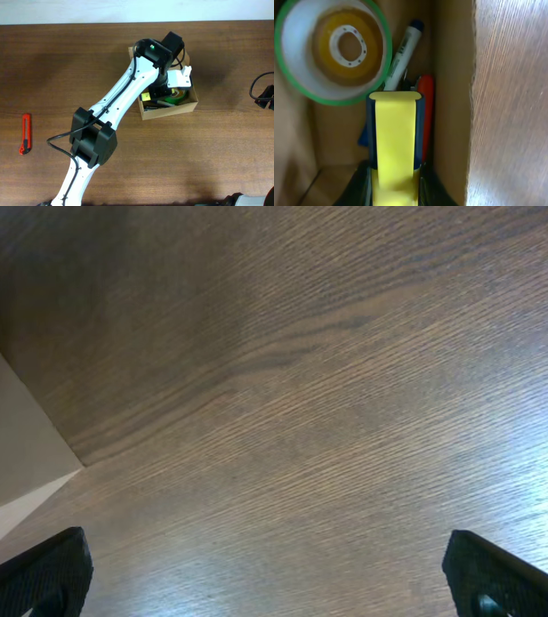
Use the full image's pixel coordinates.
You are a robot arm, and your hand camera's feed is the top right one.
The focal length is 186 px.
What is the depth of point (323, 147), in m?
0.214
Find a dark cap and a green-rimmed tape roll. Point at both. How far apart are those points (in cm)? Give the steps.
Dark cap: pixel (417, 24), depth: about 17.2 cm
Green-rimmed tape roll: pixel (299, 51), depth: about 15.6 cm
Offset across the image: about 10.5 cm
Depth offset = 17.2 - 15.6 = 1.6 cm
Total distance = sqrt(offset across the image^2 + depth offset^2) = sqrt(10.5^2 + 1.6^2) = 10.6 cm
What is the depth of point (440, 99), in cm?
16.6
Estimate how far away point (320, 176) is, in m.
0.211
